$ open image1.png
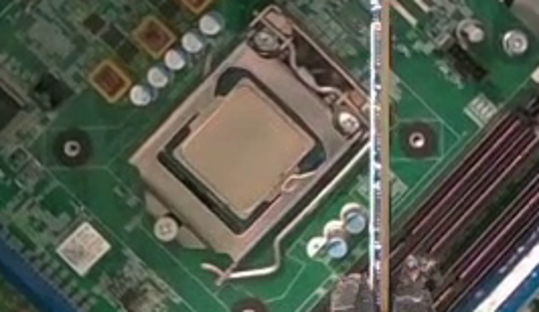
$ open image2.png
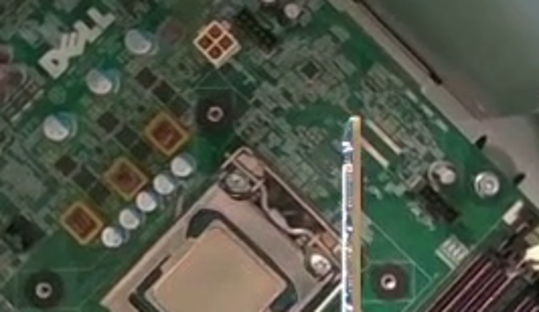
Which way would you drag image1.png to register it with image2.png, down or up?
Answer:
down
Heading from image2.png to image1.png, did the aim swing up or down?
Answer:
down
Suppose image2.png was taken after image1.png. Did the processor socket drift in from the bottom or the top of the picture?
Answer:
the top
